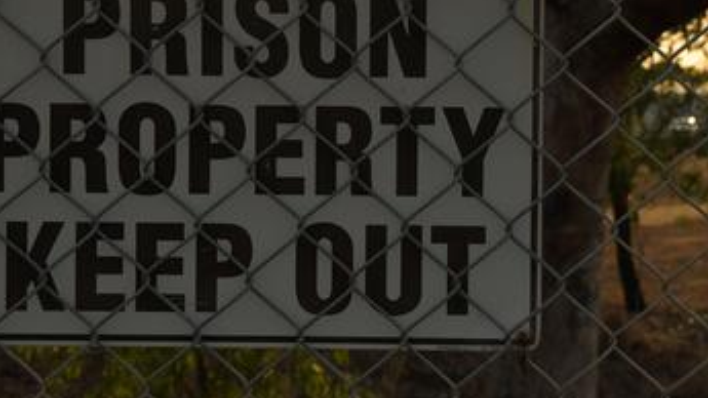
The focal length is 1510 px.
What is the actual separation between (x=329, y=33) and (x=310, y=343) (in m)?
0.44

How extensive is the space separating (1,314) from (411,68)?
673 millimetres

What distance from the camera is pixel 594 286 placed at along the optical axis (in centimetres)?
808

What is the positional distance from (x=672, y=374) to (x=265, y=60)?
15276mm

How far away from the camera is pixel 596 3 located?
7.70m

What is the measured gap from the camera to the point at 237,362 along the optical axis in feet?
28.6

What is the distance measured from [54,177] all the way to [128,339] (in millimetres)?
252

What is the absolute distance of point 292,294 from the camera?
7.09ft

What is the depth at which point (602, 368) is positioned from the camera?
15.2m

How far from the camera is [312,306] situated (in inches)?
85.0

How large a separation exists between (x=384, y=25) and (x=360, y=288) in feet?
1.23

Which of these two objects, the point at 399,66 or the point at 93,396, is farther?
the point at 93,396

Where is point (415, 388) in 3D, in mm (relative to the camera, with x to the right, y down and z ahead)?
(624, 1919, 15400)

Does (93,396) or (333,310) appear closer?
(333,310)

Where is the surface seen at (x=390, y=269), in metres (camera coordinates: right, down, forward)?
(0.05, 0.10, 2.15)

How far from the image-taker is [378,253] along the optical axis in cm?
215

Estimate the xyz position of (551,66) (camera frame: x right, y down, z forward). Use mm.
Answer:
(862, -579, 6591)

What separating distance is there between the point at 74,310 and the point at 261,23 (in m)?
0.48

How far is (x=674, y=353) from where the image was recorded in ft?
58.5

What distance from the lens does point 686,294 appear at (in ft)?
78.1
